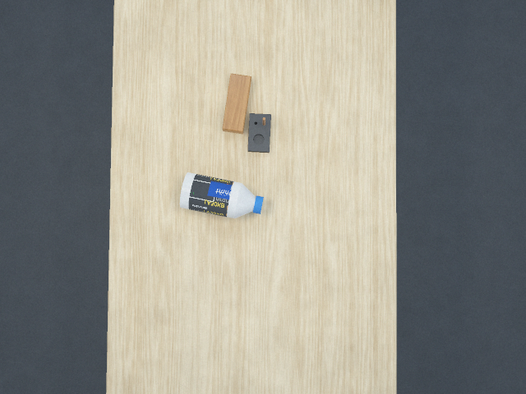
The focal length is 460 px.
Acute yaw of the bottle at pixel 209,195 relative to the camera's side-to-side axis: 11°
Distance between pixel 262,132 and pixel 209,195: 15.2 cm
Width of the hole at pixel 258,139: 1.9 cm
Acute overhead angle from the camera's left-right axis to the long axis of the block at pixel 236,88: 82°
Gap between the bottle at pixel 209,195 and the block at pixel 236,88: 8.7 cm
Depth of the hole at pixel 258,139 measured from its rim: 0.8 cm
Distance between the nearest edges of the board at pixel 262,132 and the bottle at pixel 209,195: 6.1 cm
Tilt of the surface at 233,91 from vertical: 90°
